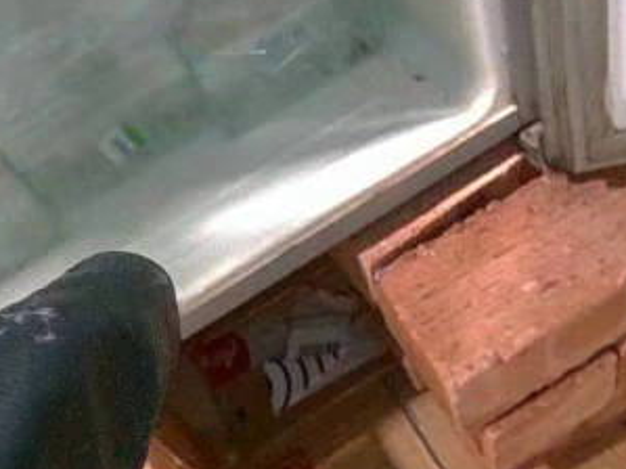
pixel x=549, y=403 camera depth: 49.4cm
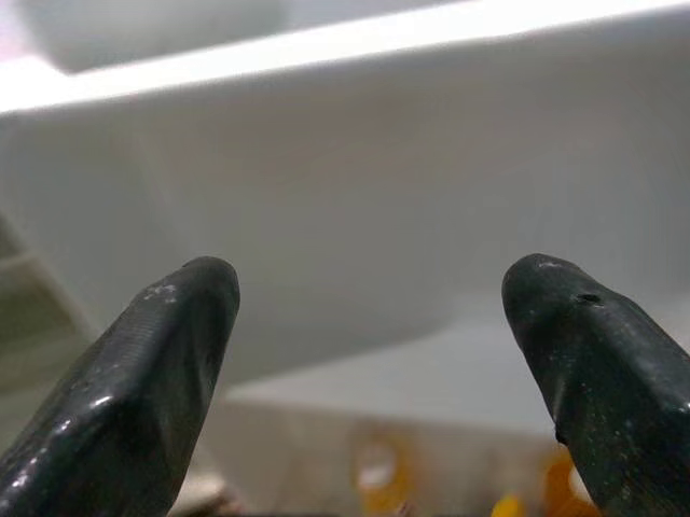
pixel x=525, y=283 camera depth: 9.1cm
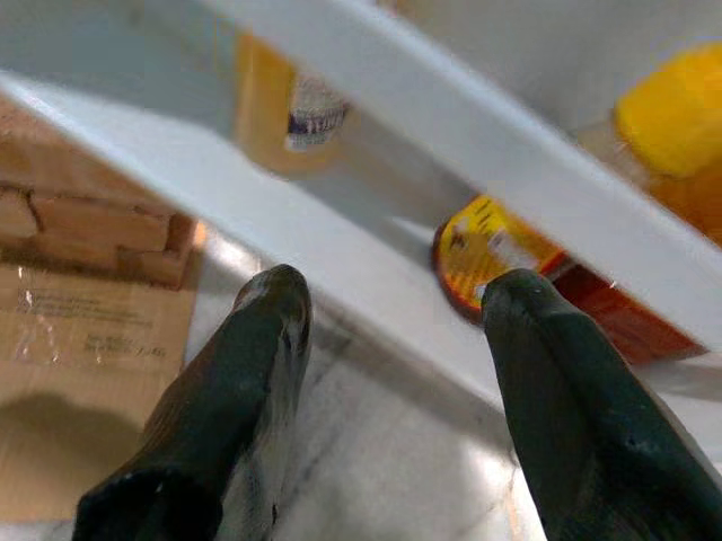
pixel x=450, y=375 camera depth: 20.7cm
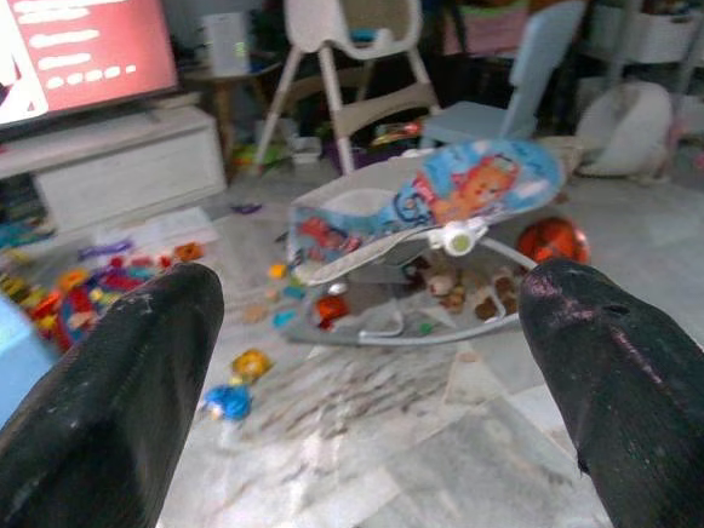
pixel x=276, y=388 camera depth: 108.8cm
